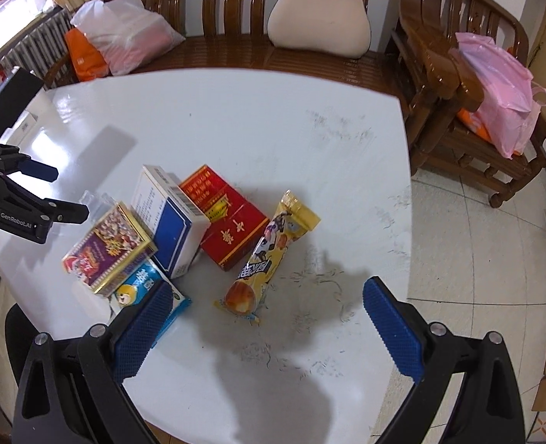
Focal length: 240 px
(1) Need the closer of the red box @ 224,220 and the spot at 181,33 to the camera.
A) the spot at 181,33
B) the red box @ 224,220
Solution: B
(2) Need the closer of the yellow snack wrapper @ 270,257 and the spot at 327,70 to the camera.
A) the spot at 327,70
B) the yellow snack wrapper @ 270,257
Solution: B
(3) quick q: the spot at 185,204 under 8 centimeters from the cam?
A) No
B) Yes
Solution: A
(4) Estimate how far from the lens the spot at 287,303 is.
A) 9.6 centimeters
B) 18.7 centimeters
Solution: B
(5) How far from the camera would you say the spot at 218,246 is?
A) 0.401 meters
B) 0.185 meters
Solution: B
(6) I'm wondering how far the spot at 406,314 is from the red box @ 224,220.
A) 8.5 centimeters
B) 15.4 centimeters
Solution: B
